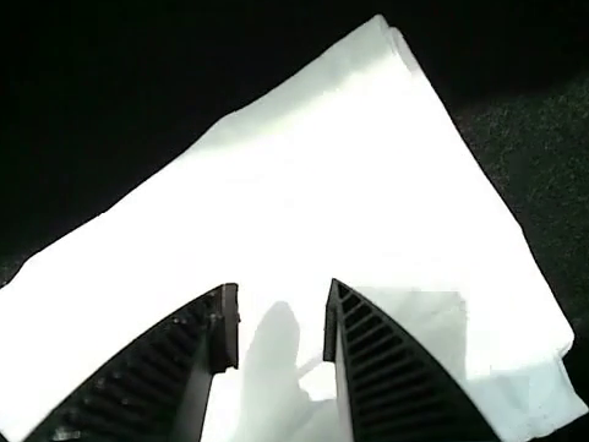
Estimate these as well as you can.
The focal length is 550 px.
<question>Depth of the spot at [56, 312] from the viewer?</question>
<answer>20.1 cm.</answer>
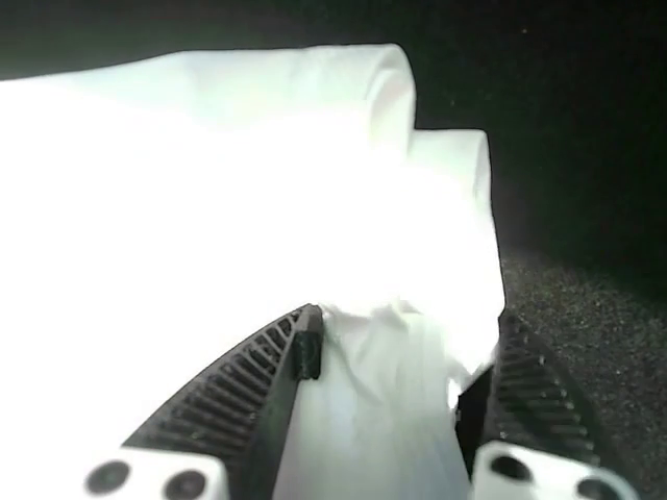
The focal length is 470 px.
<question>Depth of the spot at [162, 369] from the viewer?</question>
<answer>12.1 cm.</answer>
